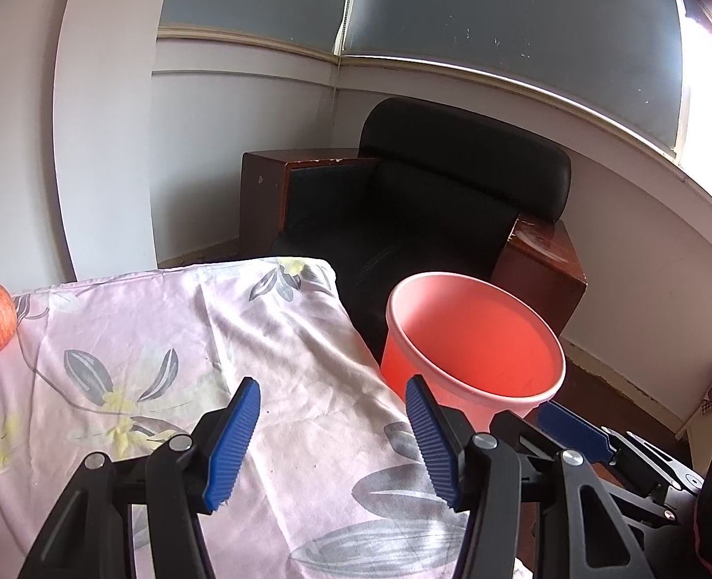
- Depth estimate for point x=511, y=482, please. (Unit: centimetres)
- Approximately 6 centimetres.
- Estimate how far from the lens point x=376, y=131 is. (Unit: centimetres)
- It's roughly 110 centimetres from the lens.
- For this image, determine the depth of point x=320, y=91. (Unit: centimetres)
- It's about 129 centimetres away.
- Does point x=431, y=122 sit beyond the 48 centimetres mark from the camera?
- Yes.
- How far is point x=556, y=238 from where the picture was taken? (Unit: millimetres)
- I'd say 686 millimetres.
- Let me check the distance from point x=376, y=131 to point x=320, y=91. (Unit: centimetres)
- ~47 centimetres
